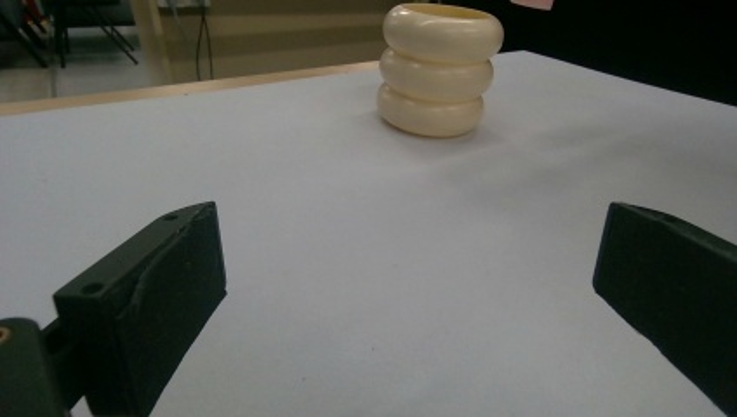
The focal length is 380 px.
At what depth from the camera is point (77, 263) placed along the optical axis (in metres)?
0.19

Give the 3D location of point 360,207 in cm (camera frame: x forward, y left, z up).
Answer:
(24.3, 0.4, 0.0)

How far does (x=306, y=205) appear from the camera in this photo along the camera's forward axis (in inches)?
9.48

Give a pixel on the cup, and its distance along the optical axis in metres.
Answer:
[442, 68], 0.304 metres

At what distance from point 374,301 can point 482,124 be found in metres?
0.25

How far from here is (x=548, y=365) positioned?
158mm

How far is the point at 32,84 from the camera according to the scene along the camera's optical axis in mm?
2222

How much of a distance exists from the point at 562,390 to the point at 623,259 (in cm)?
9.4

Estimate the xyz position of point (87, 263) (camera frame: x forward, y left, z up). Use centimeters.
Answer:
(18.6, 13.9, -2.8)

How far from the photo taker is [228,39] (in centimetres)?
141.6

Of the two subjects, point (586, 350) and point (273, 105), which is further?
point (273, 105)

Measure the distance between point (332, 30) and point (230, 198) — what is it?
1554mm

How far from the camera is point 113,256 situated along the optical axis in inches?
2.61

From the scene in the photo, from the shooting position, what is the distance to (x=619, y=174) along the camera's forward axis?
30.4cm

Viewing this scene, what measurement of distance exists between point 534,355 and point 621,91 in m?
0.48

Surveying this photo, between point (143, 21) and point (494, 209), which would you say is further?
point (143, 21)

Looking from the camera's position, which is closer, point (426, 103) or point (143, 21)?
point (426, 103)

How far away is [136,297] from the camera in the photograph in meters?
0.06
